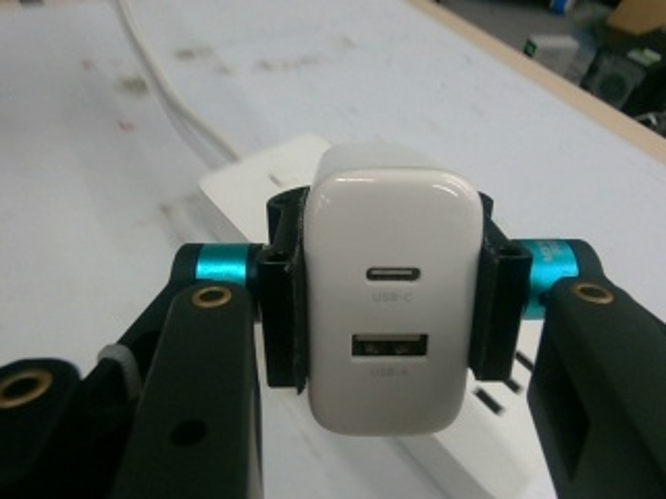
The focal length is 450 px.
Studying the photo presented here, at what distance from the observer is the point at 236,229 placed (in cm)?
23.5

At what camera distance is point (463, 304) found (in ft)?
0.287

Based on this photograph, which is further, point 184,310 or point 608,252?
point 608,252

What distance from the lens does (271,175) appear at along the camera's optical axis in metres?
0.260

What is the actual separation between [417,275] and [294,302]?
23mm

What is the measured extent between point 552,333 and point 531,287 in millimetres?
13

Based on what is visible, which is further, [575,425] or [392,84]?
[392,84]

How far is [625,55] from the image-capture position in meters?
1.304

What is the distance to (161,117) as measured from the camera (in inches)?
13.26

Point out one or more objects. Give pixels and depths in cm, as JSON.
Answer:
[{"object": "white USB charger", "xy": [390, 302], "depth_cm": 8.7}]

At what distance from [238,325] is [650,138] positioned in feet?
1.471

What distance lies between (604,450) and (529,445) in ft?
0.441

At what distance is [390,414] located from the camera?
3.71 inches

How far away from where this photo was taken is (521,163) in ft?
1.127

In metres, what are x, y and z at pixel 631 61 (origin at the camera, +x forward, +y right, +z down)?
(1.288, 0.865, -0.546)

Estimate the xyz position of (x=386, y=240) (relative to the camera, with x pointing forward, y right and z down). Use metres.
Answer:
(0.083, 0.010, -0.002)

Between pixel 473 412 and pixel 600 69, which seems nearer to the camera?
pixel 473 412

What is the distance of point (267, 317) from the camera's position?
8.4 cm
